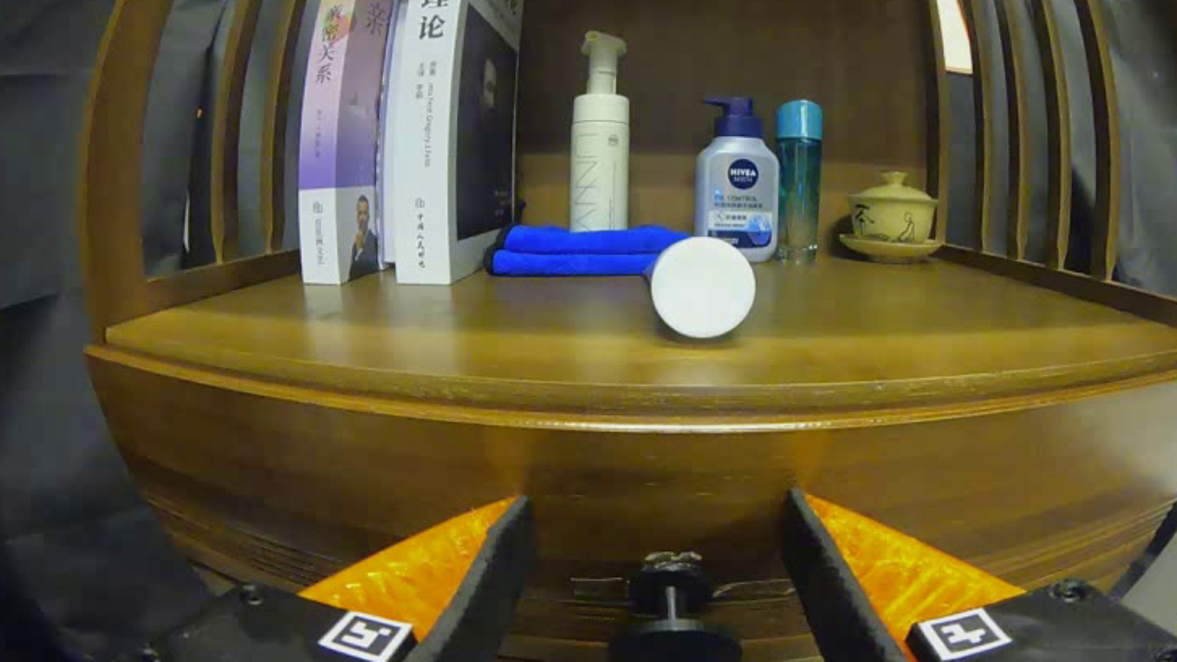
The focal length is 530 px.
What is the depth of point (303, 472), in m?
0.136
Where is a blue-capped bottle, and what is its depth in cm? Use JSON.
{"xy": [736, 166], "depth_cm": 35.9}
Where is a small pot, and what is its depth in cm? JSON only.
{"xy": [887, 211], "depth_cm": 38.4}
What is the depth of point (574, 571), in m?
0.143
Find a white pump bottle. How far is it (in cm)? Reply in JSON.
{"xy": [599, 141], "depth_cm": 36.0}
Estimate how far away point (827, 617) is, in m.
0.095
